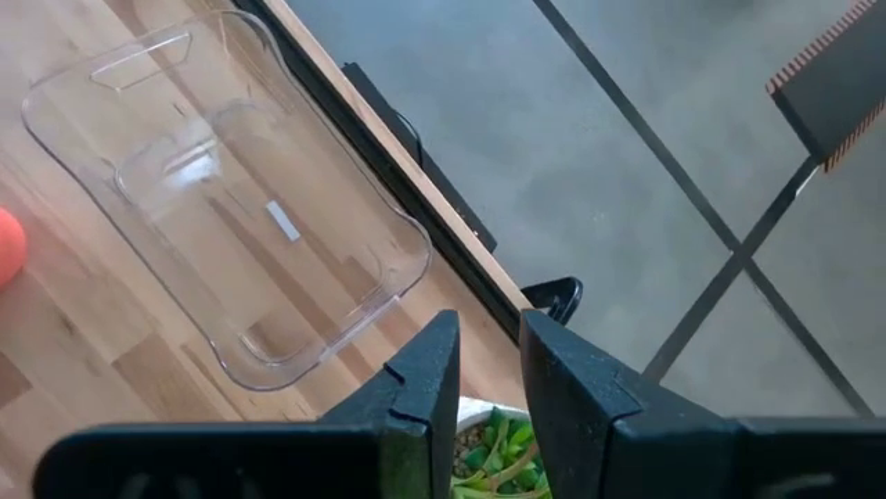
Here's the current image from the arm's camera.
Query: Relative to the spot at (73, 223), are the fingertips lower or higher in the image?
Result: lower
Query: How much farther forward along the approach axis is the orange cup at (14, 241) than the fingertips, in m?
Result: 0.226 m
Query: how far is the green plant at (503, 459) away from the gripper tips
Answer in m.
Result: 0.223 m
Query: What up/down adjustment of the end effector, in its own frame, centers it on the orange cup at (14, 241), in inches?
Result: 2.3 in down
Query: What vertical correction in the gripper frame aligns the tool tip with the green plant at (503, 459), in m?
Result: 0.177 m down
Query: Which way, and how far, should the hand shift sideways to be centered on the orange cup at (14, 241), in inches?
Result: 13.7 in to the left
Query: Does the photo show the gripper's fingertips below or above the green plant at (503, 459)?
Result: above
